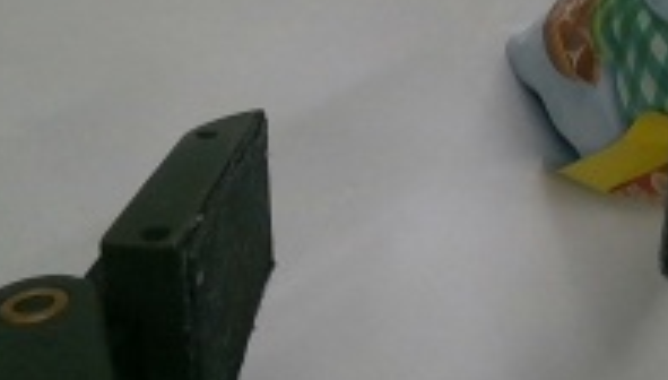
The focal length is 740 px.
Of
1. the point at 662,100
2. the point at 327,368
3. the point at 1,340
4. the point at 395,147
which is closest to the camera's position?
the point at 1,340

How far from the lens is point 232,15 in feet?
0.58

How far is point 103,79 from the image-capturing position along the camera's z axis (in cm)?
16.6

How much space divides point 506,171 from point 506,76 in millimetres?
27

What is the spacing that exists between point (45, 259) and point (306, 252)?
5.2 centimetres

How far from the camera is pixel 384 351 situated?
15.6 centimetres

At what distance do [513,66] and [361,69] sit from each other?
0.132 ft

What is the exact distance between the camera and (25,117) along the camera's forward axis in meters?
0.16

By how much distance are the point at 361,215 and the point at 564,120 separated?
5.2cm

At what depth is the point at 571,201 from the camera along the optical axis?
17.7 cm

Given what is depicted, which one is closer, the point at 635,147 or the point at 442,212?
the point at 635,147

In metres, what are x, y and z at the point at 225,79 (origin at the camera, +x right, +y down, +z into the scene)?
(-0.025, -0.026, 0.171)

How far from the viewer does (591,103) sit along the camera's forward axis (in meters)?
0.15

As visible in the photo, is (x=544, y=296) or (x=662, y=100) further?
(x=544, y=296)

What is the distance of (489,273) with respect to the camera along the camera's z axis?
167 millimetres

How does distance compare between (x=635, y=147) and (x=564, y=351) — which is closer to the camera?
(x=635, y=147)

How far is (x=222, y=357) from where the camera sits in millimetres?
85

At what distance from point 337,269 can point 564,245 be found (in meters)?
0.06

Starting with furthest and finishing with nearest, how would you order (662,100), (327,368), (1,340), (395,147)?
(395,147) > (327,368) > (662,100) > (1,340)

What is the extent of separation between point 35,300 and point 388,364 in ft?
0.31

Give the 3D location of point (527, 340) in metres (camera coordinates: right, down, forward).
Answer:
(0.043, 0.034, 0.163)

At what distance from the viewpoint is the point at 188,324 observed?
0.250 ft

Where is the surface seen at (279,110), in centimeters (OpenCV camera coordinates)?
(-1.2, -1.9, 17.1)
